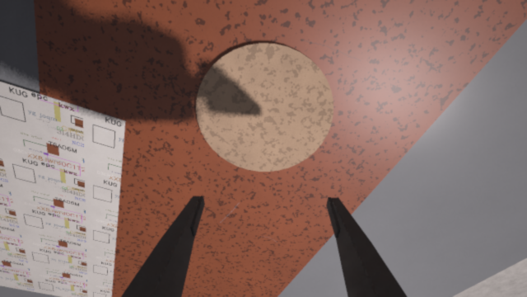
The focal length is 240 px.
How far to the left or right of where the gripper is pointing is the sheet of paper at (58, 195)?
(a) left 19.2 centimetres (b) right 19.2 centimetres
(a)
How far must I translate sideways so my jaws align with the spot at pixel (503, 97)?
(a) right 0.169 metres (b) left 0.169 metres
(a)
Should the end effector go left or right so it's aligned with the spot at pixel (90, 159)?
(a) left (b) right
(a)
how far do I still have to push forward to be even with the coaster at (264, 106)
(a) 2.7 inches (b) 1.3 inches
(a)
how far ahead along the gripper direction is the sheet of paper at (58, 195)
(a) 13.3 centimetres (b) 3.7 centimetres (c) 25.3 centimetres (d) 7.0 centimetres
(d)
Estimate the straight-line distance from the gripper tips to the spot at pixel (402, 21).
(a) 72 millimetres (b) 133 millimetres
(b)
